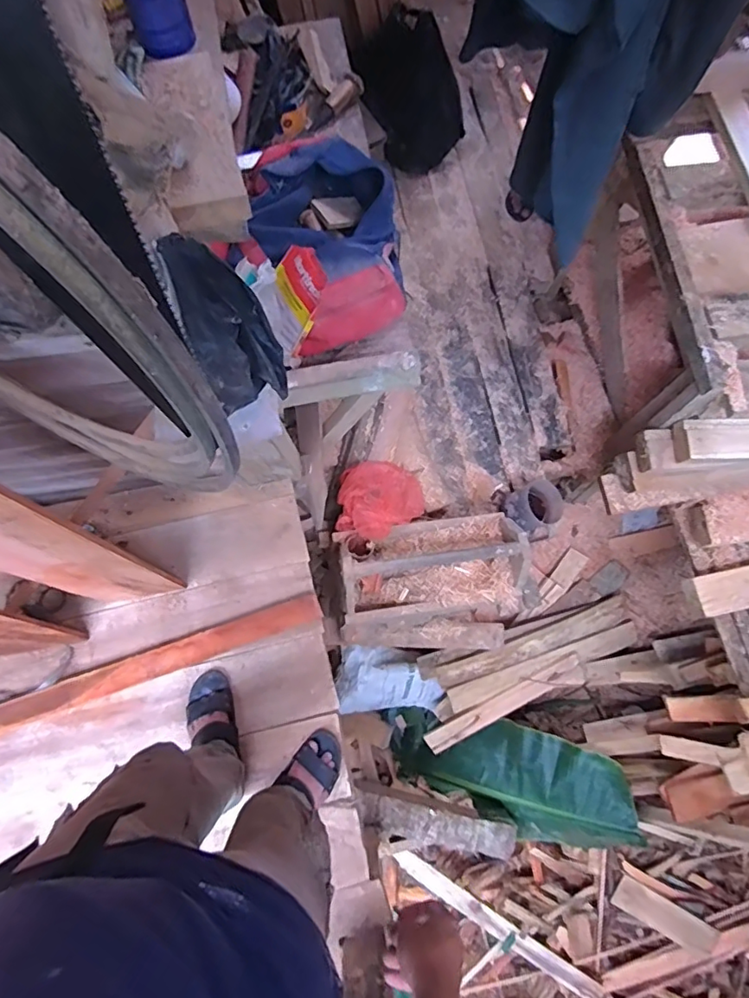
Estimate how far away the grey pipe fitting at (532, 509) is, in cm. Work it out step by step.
Opposite edges: (506, 493), (550, 536)
True size ≈ 19.1 cm
Apparent size = √((550 - 506)² + (536 - 493)²) = 62 px
Focal length ≈ 560 px
Distance from the camera = focal length × true size / apparent size = 560 × 19.1 / 62 = 172.5 cm
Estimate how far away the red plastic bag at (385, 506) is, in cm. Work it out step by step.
Opposite edges: (336, 501), (424, 501)
True size ≈ 24.3 cm
Apparent size = 424 - 336 = 88 px
Distance from the camera = focal length × true size / apparent size = 560 × 24.3 / 88 = 154.6 cm
